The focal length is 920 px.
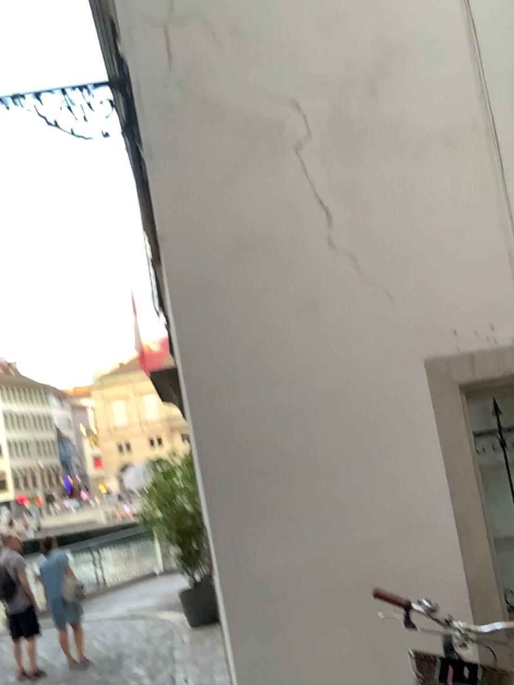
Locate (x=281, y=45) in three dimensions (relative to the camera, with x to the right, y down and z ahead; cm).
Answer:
(13, -154, 489)

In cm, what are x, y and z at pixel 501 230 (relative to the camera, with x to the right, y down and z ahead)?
(123, -56, 470)

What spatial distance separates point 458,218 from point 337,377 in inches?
40.1

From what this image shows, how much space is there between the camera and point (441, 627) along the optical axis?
304 cm

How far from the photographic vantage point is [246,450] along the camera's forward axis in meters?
4.58

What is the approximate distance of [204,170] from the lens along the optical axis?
15.7 ft

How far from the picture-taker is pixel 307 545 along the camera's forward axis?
4525mm

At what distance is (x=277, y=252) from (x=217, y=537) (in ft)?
4.81

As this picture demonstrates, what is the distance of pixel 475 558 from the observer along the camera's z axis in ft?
14.9

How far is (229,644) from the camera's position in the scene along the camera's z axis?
14.8 feet

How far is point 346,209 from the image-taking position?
15.5 feet

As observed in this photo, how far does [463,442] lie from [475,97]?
5.81 ft

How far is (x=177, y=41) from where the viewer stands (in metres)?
4.90

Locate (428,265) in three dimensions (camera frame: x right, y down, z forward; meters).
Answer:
(0.86, -0.39, 4.69)

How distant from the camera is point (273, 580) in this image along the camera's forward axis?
4.51 meters
